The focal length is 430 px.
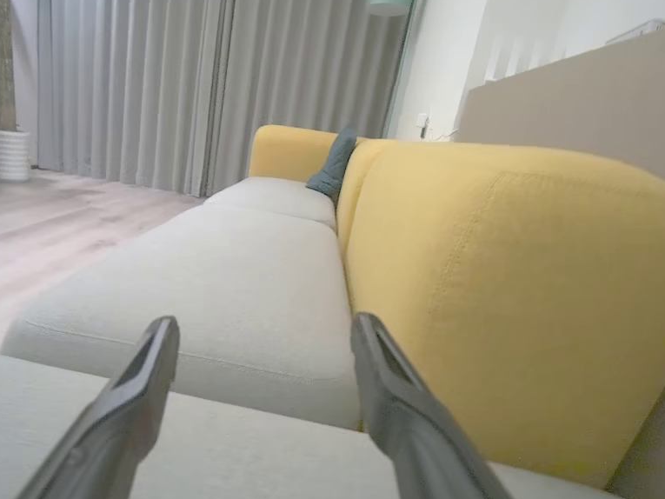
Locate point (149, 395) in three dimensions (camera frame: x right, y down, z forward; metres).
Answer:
(-0.036, 0.029, 0.077)

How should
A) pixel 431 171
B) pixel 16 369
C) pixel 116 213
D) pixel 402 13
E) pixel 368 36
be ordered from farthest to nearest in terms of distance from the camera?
pixel 368 36 → pixel 402 13 → pixel 116 213 → pixel 431 171 → pixel 16 369

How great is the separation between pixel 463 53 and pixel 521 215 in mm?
1549

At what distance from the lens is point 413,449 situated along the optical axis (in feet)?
0.24

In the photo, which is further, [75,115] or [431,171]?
[75,115]

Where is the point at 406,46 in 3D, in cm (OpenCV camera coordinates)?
(53.0, -150.2, 347.8)

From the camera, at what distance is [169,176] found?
3.73 meters

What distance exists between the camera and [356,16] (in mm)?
3537

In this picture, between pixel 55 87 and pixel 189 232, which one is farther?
pixel 55 87

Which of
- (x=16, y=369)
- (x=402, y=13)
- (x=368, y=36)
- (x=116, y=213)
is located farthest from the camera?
(x=368, y=36)

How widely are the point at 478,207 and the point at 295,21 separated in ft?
11.49

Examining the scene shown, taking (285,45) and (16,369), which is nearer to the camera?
(16,369)

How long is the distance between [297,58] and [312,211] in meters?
2.24

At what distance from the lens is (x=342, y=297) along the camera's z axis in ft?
3.06

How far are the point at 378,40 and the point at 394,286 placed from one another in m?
3.38

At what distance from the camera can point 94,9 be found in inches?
134.18

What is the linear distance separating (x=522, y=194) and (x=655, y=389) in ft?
0.91

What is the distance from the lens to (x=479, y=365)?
0.52 m

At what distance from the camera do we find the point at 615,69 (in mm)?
845

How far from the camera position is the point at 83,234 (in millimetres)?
2095

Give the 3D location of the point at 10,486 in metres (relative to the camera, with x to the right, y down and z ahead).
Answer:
(-0.231, 0.171, 0.259)

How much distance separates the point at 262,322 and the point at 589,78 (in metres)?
0.78

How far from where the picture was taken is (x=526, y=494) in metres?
0.42
